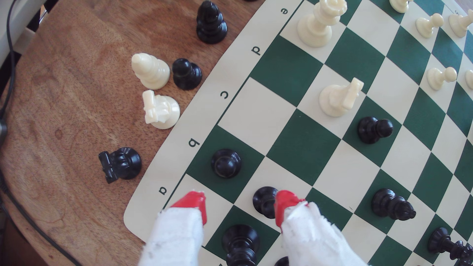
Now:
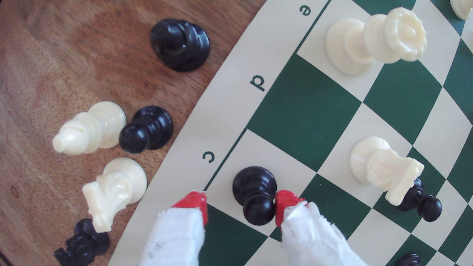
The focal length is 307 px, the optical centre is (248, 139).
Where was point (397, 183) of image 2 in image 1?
[345, 95]
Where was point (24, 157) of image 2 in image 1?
[77, 103]
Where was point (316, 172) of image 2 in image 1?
[295, 108]
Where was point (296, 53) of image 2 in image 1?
[279, 34]
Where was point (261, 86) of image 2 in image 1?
[258, 52]
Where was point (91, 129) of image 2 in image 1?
[153, 62]
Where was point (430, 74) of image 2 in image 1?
[373, 48]
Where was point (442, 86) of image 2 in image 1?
[385, 56]
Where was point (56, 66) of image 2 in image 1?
[120, 38]
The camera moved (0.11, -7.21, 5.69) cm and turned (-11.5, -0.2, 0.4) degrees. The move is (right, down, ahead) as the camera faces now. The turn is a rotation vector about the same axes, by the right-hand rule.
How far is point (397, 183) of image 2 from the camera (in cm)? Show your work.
Match in image 1: (345, 95)
Lens distortion: too large to triangulate
Depth by eye ≈ 9.5 cm
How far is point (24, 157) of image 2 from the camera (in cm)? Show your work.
Match in image 1: (77, 103)
Lens distortion: too large to triangulate
Depth by eye ≈ 12.2 cm
